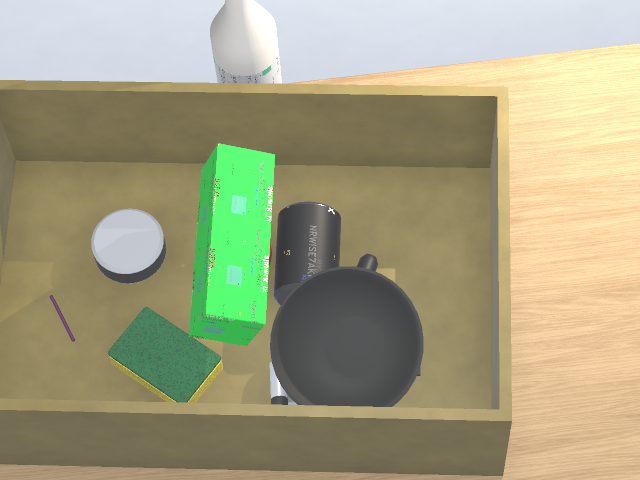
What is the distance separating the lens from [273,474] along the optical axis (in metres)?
2.044

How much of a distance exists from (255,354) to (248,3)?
0.401 metres

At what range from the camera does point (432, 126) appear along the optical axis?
6.958 feet

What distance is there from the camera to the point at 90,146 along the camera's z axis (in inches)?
86.36

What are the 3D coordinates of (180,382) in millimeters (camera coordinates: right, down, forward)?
(-157, 160, 2060)

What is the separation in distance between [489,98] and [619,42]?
872mm

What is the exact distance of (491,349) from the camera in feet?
6.861

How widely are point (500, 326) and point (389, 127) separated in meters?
0.316

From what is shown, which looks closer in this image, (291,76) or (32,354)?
(32,354)

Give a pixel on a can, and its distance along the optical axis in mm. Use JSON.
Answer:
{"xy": [305, 244], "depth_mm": 2085}

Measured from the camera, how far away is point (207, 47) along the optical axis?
275.4 centimetres

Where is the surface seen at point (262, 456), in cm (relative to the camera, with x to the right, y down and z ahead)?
(-6.3, 23.7, 200.6)

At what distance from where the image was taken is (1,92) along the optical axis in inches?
82.22

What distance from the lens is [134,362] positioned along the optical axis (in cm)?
207.3

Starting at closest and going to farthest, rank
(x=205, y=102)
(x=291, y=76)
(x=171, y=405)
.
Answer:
(x=171, y=405)
(x=205, y=102)
(x=291, y=76)

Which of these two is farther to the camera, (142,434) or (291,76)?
(291,76)

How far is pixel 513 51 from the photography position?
2.861 meters

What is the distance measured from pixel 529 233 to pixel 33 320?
23.24 inches
